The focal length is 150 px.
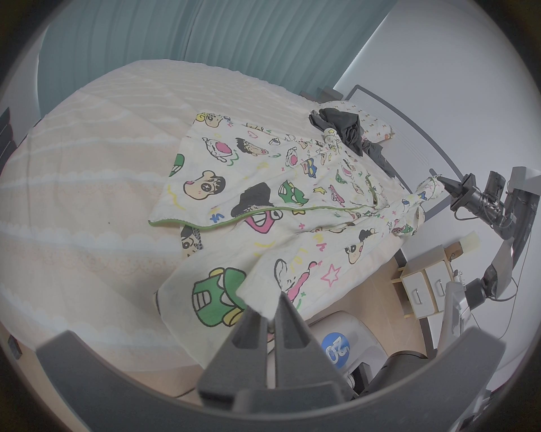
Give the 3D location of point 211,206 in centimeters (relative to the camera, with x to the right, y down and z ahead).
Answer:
(-5.6, -1.0, 13.5)

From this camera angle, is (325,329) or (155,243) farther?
(325,329)

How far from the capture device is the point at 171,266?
0.317 ft

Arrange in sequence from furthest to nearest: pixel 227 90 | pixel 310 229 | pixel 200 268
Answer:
pixel 227 90
pixel 310 229
pixel 200 268

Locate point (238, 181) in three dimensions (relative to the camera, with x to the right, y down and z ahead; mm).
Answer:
(-37, -42, 172)

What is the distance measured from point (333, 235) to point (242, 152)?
0.172 metres

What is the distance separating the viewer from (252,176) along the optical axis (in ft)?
0.599

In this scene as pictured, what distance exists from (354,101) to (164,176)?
1.943 m

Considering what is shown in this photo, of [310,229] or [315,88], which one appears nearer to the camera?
[310,229]

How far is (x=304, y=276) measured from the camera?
121mm

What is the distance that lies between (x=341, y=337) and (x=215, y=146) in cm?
50.0

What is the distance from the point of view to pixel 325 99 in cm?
139.3

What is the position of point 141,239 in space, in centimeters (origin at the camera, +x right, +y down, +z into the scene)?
(-10.6, 1.9, 9.5)

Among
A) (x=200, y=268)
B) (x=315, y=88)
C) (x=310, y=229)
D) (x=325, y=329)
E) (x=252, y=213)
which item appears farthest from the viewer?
(x=315, y=88)

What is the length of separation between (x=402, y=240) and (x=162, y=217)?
0.588 m

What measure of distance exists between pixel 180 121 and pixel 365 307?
3.577ft

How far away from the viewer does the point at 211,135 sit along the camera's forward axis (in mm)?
202

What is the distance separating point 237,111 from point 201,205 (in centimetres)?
31.4

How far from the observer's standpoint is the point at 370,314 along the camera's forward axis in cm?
63.8

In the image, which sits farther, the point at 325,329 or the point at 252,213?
the point at 325,329

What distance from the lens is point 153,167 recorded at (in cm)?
13.7

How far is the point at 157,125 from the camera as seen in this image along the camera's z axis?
177 millimetres

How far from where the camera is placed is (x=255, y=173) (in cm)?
18.6
